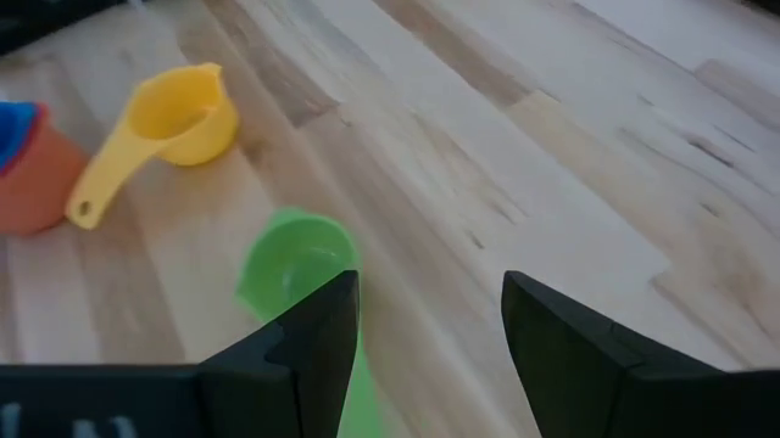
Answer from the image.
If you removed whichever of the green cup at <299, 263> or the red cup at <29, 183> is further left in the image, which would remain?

The green cup

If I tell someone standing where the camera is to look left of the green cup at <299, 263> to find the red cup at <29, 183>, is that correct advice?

Yes

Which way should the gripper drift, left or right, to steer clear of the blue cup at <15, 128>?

Right

